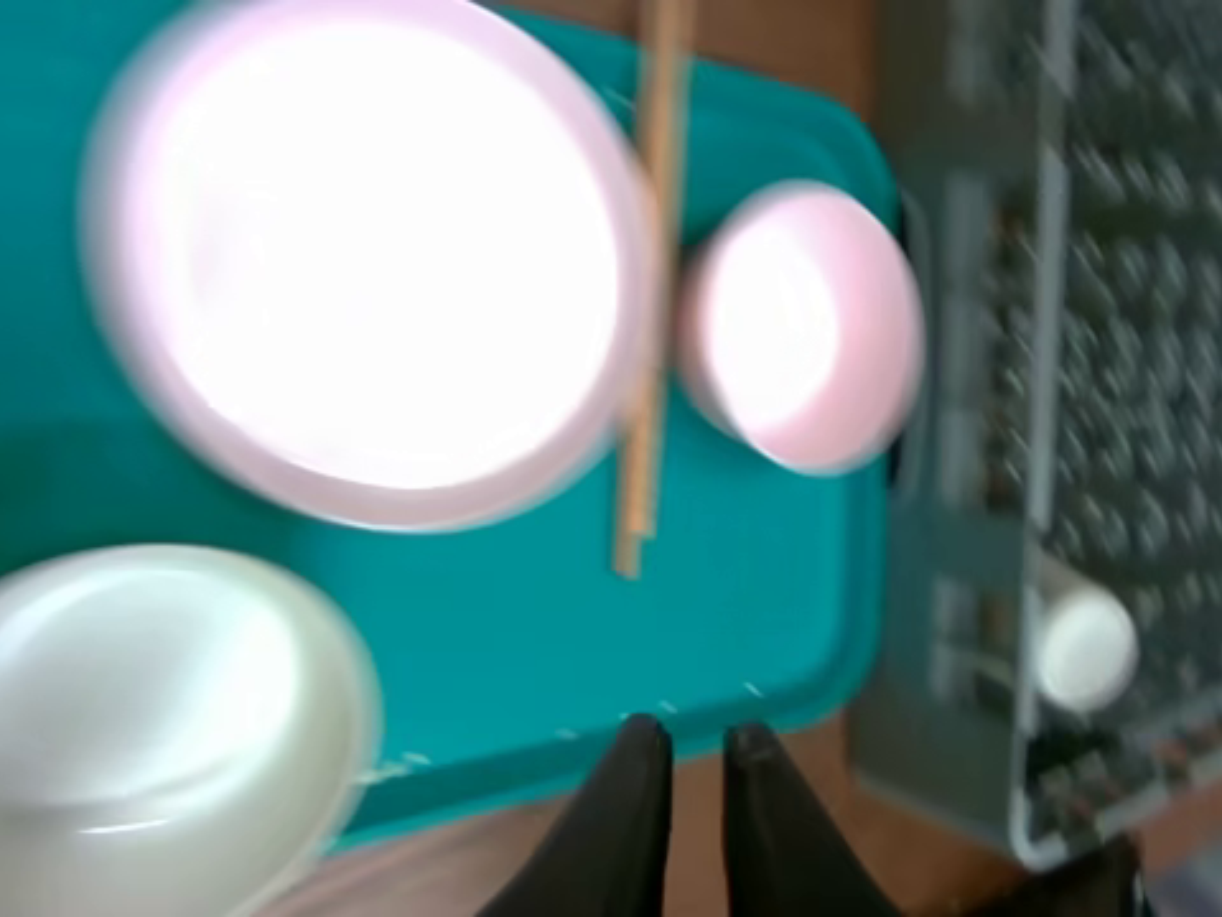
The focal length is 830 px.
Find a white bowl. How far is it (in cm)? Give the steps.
Position in the image: (367, 225)
Endpoints: (90, 264), (653, 264)
Size in the image = 653 − 90 = 563 px
Actual size ≈ 18.9 cm
Depth = focal length × actual size ÷ size in the image = 830 × 18.9 ÷ 563 = 27.9 cm
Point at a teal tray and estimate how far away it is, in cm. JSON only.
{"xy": [525, 648], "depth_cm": 34.2}
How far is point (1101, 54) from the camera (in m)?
0.49
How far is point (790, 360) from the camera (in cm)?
39.9
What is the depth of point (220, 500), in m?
0.28
